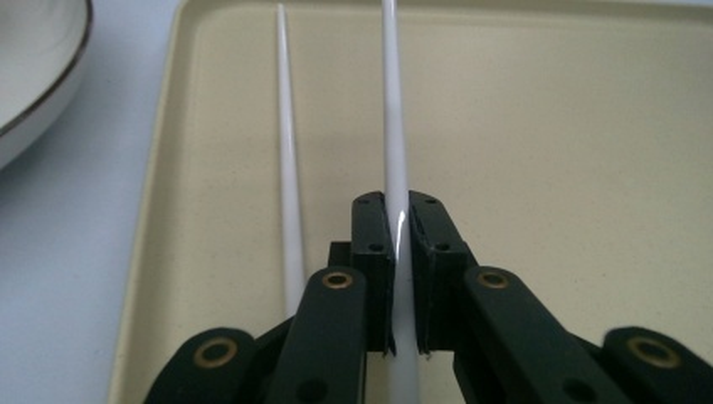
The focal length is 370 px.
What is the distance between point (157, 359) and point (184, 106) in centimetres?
9.6

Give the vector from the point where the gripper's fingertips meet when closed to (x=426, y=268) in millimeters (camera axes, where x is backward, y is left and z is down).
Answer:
(35, -5, 7)

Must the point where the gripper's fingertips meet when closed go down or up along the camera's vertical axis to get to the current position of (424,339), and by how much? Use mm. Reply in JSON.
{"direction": "down", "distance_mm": 22}

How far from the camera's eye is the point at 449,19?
0.216 m

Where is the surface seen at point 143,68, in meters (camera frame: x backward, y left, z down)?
(-0.161, 0.095, -0.060)

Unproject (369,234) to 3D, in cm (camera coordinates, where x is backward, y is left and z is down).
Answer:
(-8.4, -0.3, 0.7)

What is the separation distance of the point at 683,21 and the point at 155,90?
1.119 ft

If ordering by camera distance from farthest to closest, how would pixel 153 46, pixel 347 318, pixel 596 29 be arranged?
pixel 596 29, pixel 153 46, pixel 347 318

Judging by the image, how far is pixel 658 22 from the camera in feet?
0.828

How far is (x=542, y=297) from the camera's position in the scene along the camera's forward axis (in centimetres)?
12.3

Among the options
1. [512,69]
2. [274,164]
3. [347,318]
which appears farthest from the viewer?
[512,69]

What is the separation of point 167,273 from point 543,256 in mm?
126

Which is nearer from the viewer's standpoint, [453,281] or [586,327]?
[453,281]

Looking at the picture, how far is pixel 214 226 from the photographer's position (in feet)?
0.395

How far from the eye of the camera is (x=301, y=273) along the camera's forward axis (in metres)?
0.115

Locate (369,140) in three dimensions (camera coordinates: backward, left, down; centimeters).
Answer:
(-15.2, -0.5, -2.6)

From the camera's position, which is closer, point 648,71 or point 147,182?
point 147,182

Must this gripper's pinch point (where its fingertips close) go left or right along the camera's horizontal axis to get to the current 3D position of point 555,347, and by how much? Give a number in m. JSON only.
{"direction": "right", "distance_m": 0.019}

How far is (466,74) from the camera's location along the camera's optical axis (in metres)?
0.187

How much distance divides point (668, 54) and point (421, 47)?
167 millimetres

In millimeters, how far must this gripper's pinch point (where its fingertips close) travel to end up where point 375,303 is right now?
39

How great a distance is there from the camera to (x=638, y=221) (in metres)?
0.148

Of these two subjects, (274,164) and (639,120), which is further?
(639,120)

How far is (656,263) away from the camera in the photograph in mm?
137

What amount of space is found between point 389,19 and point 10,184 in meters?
0.145

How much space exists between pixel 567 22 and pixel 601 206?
5.90 inches

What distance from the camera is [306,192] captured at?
133mm
